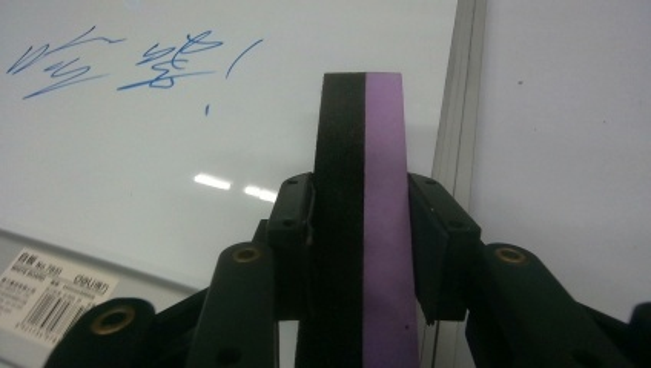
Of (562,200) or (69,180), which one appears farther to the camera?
(69,180)

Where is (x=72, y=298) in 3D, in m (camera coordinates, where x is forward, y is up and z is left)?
(0.143, -0.050, 0.109)

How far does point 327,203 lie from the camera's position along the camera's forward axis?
96 mm

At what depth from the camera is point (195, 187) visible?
169 millimetres

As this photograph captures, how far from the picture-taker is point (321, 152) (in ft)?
0.357

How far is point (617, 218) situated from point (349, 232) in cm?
13.1

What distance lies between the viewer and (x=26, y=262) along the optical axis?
15.4 cm

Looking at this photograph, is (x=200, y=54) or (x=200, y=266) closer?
(x=200, y=266)

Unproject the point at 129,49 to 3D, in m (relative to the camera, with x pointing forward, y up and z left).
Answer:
(0.231, 0.093, 0.136)

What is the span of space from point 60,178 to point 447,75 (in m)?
0.221

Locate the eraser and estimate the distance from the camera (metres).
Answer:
(361, 124), 0.115 metres

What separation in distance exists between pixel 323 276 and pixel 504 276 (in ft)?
0.139

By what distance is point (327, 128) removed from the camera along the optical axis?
11.6cm

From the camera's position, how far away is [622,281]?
0.429 feet

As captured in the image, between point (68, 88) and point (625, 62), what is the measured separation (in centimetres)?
33.8

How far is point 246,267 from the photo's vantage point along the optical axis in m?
0.066

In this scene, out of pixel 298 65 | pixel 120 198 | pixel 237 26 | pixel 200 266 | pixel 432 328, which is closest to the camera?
pixel 432 328

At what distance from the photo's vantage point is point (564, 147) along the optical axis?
16.3cm
